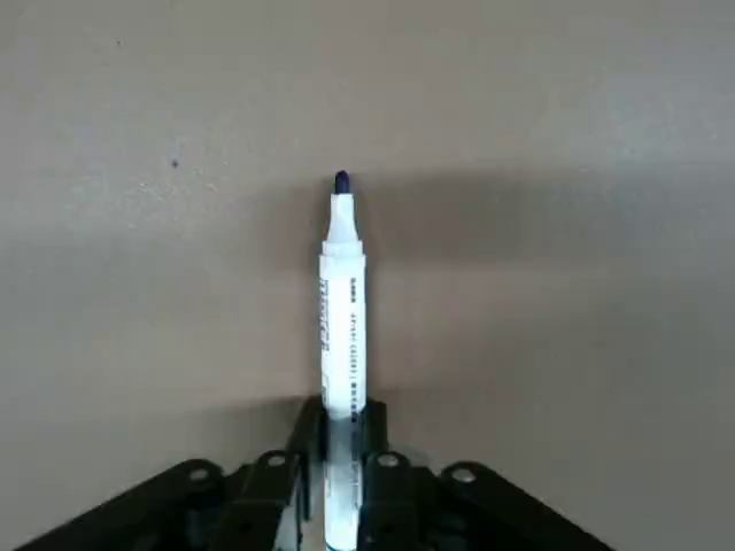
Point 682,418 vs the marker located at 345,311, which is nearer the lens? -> the marker located at 345,311
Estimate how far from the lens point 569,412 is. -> 15.8 centimetres
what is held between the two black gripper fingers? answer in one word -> marker
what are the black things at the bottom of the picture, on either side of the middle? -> the robot gripper's fingers
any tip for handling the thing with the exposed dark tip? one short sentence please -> hold it by the barrel and keep the tip from touching anything you don't want inked.
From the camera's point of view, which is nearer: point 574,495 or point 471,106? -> point 471,106
